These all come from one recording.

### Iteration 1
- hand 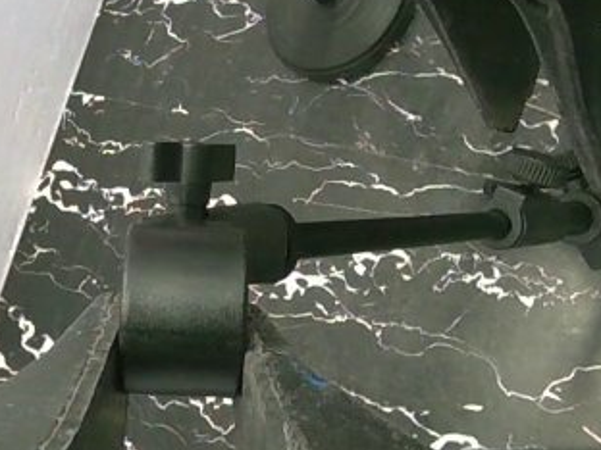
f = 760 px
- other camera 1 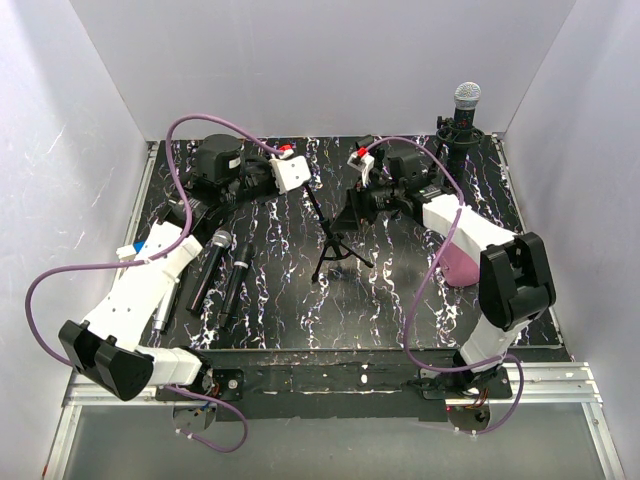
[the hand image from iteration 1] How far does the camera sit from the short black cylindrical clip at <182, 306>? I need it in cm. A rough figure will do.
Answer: The camera is 13cm from the short black cylindrical clip at <182, 306>.
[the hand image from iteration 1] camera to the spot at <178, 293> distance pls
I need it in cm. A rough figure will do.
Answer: It's 13cm away.

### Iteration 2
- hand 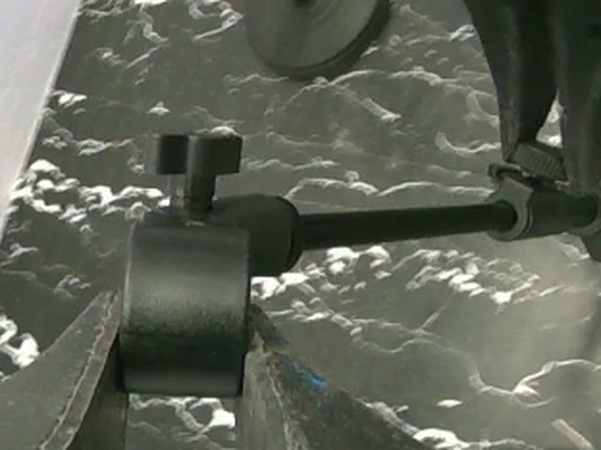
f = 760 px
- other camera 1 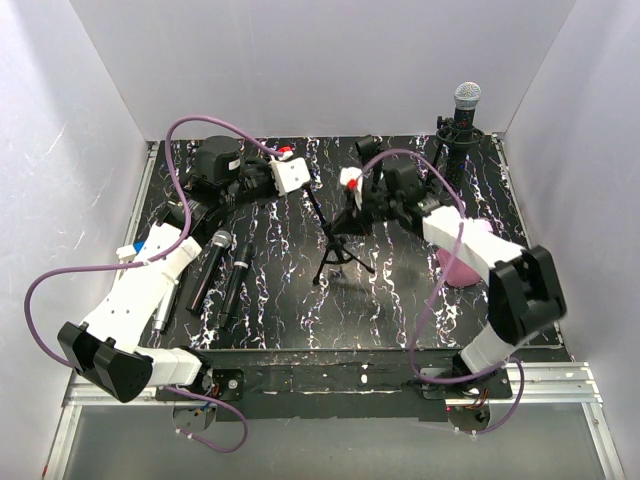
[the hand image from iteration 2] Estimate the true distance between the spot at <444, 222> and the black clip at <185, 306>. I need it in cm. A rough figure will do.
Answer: Around 14cm, point to point.
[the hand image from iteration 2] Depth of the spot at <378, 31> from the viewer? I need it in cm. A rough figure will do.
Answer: The spot at <378, 31> sits about 52cm away.
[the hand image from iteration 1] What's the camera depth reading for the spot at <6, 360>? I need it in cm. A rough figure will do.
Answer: About 62cm.
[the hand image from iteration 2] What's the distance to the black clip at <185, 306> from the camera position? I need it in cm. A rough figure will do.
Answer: It's about 13cm away.
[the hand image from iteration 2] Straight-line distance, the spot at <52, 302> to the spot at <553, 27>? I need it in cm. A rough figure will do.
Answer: It's about 47cm.
